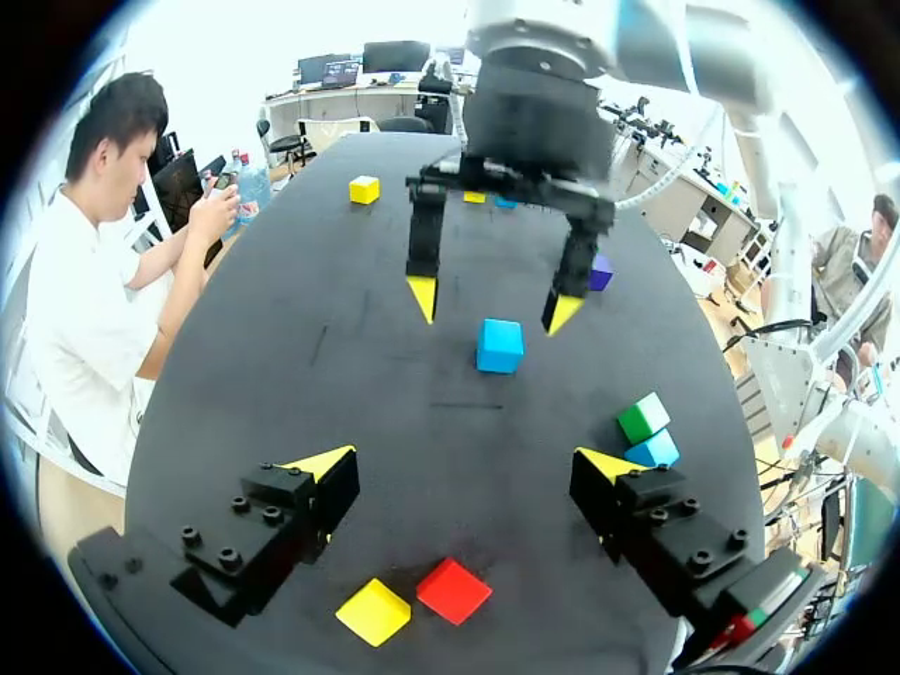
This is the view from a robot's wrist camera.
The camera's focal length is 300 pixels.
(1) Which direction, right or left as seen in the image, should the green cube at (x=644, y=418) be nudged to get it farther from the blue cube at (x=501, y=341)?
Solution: right
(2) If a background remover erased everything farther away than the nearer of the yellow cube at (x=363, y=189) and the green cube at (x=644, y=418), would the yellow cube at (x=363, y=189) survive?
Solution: no
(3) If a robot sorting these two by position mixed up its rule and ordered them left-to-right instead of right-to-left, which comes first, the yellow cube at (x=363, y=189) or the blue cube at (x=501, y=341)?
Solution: the yellow cube
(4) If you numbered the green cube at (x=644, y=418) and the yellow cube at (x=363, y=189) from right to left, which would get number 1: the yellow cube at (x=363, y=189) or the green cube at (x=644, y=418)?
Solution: the green cube
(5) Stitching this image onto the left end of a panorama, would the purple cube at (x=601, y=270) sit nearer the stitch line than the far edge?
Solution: yes
